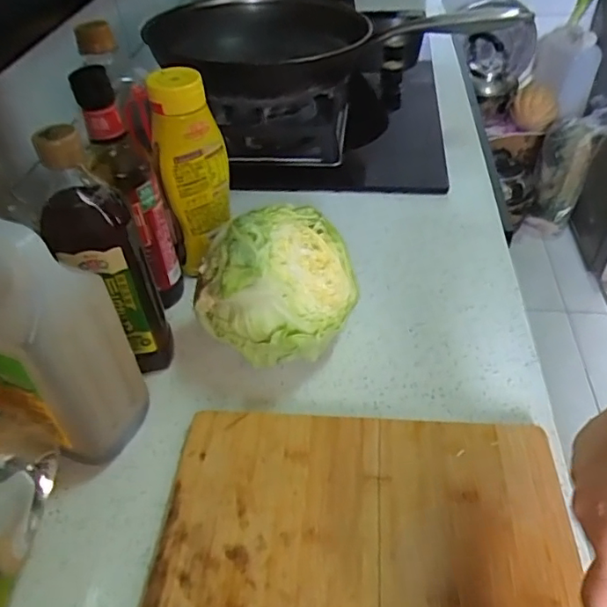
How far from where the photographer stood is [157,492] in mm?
459

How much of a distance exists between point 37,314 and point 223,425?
0.618 feet

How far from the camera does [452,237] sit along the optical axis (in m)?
0.701

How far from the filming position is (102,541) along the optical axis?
428 mm

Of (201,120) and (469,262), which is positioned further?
(469,262)

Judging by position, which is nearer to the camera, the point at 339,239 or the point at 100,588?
the point at 100,588

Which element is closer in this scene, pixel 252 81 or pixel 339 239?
pixel 339 239

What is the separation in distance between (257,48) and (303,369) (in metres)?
0.623

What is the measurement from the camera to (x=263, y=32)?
898mm

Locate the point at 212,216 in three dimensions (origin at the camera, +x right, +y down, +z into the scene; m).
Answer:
(-0.101, -0.096, 0.611)

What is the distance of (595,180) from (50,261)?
1.895m

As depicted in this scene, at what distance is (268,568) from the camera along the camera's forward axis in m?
0.390

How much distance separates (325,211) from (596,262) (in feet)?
4.371

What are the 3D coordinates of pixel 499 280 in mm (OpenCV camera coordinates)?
(221, -26, 619)

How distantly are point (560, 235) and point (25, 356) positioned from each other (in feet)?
6.292

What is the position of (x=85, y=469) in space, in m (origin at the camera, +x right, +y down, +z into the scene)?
(-0.189, 0.144, 0.476)

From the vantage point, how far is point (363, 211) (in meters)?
0.743

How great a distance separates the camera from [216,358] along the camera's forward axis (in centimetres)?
56.0

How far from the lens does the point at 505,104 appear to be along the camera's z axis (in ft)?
6.525

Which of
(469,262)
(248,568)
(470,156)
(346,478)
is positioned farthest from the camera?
(470,156)

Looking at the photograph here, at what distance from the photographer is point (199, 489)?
1.427 feet

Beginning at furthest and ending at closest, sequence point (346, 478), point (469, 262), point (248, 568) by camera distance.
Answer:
point (469, 262) > point (346, 478) > point (248, 568)

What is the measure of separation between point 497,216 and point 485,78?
1.477 meters
